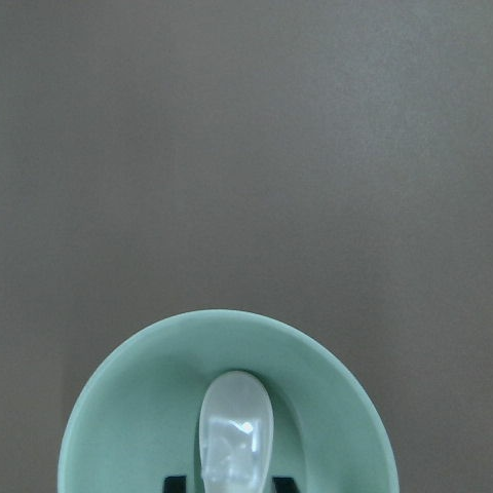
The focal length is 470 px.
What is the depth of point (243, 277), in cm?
26.2
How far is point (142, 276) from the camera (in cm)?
27.2
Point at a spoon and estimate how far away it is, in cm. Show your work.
Location: (235, 425)
Opposite edges: (199, 431), (272, 431)
Span in the image = 272 - 199 = 73 px
True span: about 3.6 cm
Distance = focal length * true span / span in the image = 470 * 3.6 / 73 = 23.2 cm
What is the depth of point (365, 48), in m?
0.281
